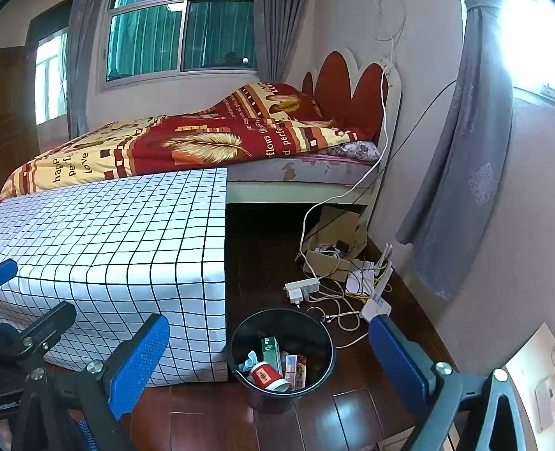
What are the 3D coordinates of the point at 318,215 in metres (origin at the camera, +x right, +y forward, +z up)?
(0.218, 1.264, 0.056)

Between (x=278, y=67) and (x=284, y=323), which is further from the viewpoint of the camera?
(x=278, y=67)

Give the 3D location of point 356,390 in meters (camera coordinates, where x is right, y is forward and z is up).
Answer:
(0.257, 0.585, -0.508)

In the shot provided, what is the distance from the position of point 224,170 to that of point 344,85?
3.324 feet

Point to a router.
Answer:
(376, 310)

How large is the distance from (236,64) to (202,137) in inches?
66.30

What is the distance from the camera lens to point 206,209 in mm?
550

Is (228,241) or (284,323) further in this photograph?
(228,241)

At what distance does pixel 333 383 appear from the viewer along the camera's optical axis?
61.1 centimetres

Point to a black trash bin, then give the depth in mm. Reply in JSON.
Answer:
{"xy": [320, 353], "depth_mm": 531}

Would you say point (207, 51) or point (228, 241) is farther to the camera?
point (207, 51)

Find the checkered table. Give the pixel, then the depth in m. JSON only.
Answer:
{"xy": [109, 251], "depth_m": 0.388}

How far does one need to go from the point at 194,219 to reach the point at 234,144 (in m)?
0.458

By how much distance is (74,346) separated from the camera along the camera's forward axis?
40.8 cm

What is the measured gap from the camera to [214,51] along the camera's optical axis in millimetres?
1837

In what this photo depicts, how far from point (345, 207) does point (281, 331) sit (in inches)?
30.17

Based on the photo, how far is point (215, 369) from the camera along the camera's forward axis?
48.9 cm

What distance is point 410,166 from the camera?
891 mm

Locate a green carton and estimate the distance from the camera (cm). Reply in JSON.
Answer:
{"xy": [270, 349], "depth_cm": 57.5}

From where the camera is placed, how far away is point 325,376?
0.409 meters

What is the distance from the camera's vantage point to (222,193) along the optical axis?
64.2cm

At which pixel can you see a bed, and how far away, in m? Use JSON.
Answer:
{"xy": [195, 142], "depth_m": 0.839}

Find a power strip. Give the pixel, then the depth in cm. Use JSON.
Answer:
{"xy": [302, 288], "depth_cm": 89.7}
